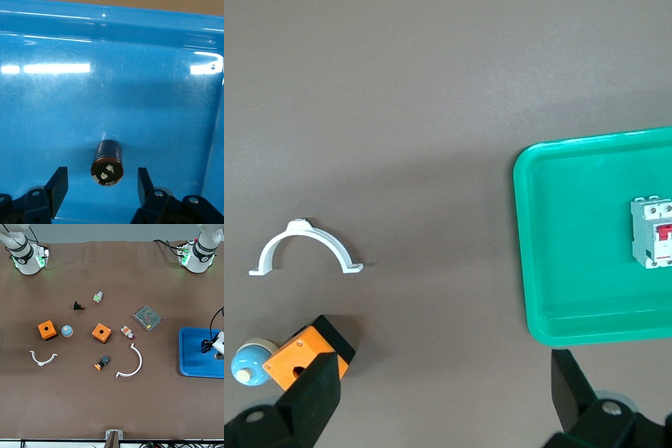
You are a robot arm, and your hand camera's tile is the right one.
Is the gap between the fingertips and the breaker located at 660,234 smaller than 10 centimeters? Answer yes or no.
no
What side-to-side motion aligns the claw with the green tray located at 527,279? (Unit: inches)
Roughly 3.4 inches right for the green tray located at 527,279.
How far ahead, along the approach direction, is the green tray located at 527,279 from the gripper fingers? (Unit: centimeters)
It's 28.5 centimeters.
